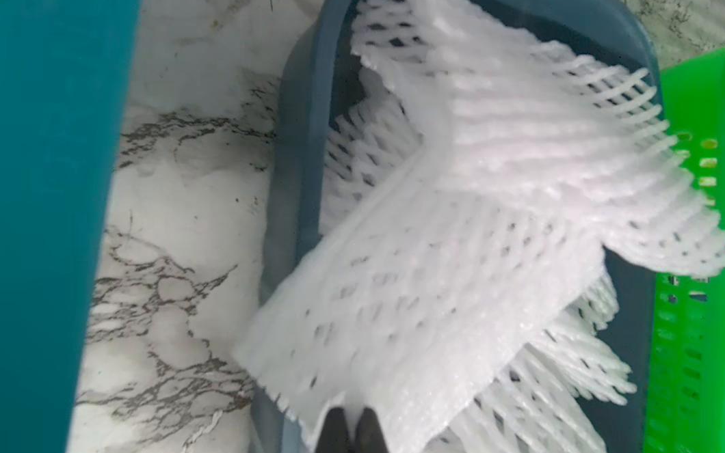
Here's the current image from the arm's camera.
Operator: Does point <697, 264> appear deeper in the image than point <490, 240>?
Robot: yep
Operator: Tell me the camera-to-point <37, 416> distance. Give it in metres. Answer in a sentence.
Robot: The distance between the lens and point <37, 416> is 0.059 m.
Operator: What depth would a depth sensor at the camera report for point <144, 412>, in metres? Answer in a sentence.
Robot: In camera coordinates, point <144, 412> has a depth of 0.165 m.
